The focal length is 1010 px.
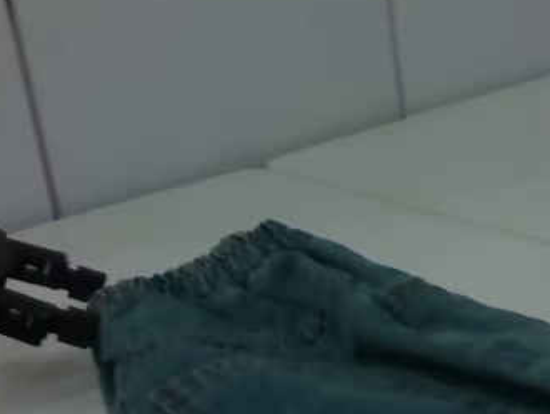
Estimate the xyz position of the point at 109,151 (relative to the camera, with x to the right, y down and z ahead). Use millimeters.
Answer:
(-147, -50, 901)

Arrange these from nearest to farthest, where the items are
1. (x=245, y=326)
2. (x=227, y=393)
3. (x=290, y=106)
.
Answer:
(x=227, y=393) → (x=245, y=326) → (x=290, y=106)

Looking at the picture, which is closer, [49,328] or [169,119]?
[49,328]

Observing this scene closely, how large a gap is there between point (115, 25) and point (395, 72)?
302 millimetres

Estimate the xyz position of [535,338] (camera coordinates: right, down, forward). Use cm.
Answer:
(12.4, 6.2, 47.9)

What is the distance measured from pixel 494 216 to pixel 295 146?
1.035ft

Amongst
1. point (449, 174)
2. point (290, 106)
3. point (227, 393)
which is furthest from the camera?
point (290, 106)

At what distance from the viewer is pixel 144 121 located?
91.0cm

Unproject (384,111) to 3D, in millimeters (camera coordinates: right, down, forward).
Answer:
(112, -98, 1029)

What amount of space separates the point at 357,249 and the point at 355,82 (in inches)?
13.92

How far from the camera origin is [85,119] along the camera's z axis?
0.885 meters

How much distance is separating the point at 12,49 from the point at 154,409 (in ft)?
1.494

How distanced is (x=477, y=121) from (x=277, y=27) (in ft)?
0.707

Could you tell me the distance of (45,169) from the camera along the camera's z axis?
878mm

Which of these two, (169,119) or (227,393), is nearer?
(227,393)

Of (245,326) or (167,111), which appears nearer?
(245,326)

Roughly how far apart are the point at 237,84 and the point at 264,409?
1.703 ft

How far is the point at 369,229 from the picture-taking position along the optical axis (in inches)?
28.69

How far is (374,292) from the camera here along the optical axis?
1.787 ft

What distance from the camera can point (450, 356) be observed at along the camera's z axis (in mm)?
477

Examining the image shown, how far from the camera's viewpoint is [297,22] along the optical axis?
0.962m

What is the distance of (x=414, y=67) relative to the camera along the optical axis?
40.75 inches

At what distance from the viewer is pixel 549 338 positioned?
0.477m
